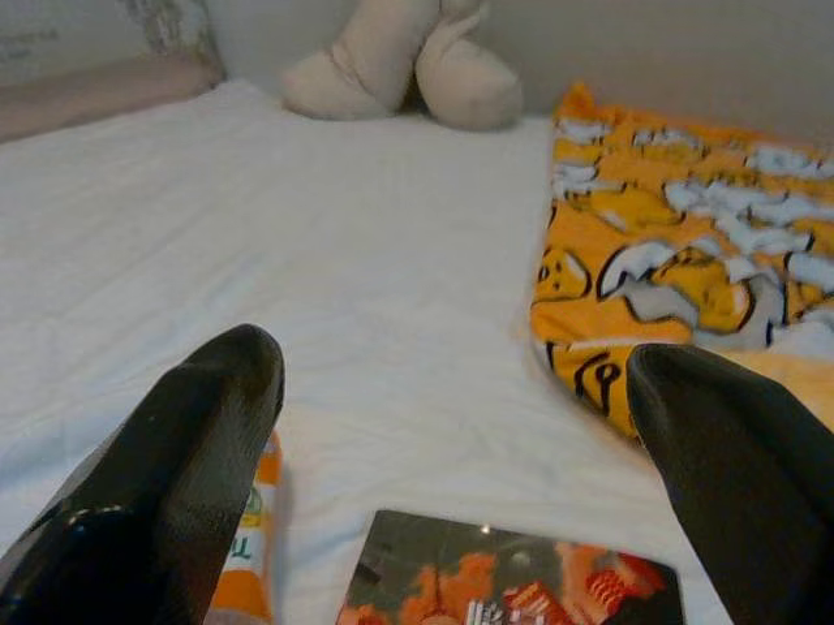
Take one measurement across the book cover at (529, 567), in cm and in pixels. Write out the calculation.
Actual span ≈ 14.1 cm
Opposite edges: (356, 567), (670, 567)
Apparent span = 670 - 356 = 314 px
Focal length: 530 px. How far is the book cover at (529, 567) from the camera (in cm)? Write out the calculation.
Distance from the camera = focal length × actual span / apparent span = 530 × 14.1 / 314 = 23.8 cm
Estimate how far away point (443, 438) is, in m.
0.33
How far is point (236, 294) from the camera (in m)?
0.45
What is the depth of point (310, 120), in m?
0.94
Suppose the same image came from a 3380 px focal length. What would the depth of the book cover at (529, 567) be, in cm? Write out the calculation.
Distance from the camera = focal length × actual span / apparent span = 3380 × 14.1 / 314 = 151.8 cm
